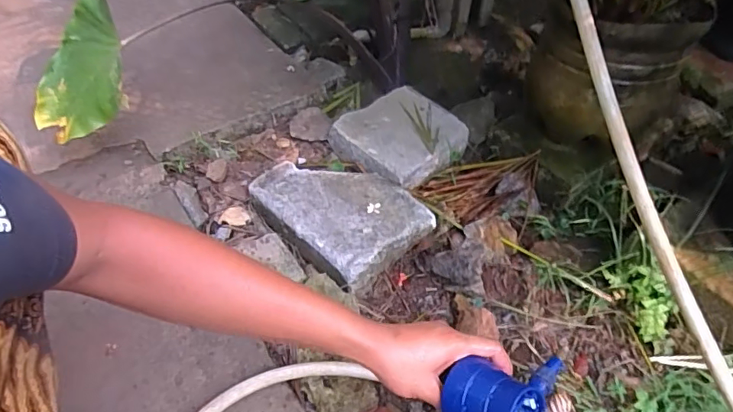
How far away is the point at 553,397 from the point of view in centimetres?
66.5

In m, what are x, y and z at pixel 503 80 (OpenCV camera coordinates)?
(0.328, -0.302, 1.211)

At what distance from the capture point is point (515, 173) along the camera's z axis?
0.923 m

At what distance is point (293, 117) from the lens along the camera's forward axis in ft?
3.405

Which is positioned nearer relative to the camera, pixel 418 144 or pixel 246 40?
pixel 418 144

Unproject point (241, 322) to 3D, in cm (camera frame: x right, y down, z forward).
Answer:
(-10.9, 10.1, 41.7)

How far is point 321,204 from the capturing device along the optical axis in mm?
827

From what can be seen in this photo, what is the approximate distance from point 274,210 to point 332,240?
0.399 feet

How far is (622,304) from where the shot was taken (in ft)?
2.449

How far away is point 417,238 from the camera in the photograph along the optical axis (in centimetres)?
82.5

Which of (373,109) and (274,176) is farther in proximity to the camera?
(373,109)

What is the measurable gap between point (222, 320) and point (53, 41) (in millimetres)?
1179

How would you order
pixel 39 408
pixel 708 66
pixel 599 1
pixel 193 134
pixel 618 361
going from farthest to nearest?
pixel 708 66, pixel 193 134, pixel 599 1, pixel 618 361, pixel 39 408

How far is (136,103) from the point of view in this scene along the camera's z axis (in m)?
1.040

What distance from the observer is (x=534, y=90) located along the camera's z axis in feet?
3.149

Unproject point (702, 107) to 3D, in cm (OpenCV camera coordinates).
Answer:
(69.6, -20.4, 106.6)

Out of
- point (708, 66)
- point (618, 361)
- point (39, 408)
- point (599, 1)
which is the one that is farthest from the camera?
point (708, 66)

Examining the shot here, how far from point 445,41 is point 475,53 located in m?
0.078

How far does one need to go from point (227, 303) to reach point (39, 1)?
143.2 cm

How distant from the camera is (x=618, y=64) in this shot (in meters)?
0.790

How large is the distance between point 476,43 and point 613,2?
16.60 inches

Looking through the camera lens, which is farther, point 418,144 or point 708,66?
point 708,66

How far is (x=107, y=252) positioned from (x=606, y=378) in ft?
2.168
